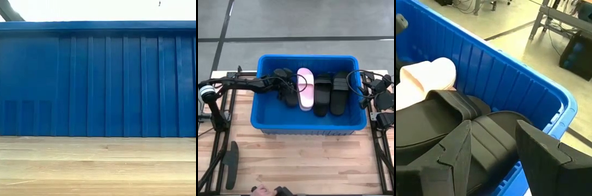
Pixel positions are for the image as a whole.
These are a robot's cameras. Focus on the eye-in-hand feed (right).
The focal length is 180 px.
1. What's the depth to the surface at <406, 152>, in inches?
Roughly 10.3 in.
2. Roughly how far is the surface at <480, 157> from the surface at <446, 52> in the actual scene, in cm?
That's roughly 31.1 cm.
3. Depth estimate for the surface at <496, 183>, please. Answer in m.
About 0.288 m from the camera.
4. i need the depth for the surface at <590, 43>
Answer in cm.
Roughly 225.6 cm.
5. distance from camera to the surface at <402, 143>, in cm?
Its depth is about 26.4 cm.
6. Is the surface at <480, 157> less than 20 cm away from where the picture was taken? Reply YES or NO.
NO.
